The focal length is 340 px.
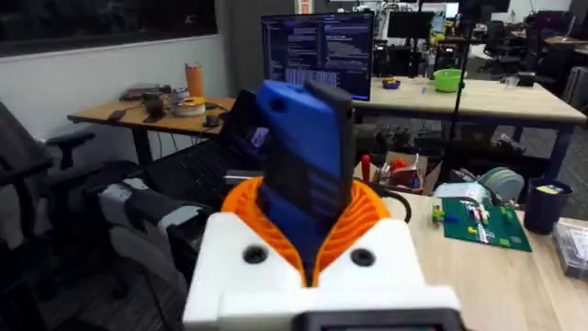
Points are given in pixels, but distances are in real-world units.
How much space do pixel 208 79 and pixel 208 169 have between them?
8.261ft

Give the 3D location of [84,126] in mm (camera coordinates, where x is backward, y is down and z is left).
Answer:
(-2243, -230, 1430)

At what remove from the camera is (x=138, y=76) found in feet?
8.451

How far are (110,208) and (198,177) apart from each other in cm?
48.3

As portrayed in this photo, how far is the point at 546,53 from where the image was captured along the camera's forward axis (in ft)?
15.664

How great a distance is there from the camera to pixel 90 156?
2.294 m

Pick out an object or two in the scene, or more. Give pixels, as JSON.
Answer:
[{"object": "handle", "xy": [308, 175]}]

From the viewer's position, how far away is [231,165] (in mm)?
1047

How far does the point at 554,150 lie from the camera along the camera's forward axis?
1.924m

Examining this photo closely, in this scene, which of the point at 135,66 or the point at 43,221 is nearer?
the point at 43,221

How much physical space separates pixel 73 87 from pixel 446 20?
488.9 cm

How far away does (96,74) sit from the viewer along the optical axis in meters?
2.275

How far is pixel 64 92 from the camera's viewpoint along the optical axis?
209.7 cm

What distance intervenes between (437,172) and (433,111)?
3.150ft

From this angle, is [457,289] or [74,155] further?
[74,155]

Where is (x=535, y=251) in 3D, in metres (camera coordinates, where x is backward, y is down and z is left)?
(-0.677, 0.183, -0.478)

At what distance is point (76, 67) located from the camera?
2.150m
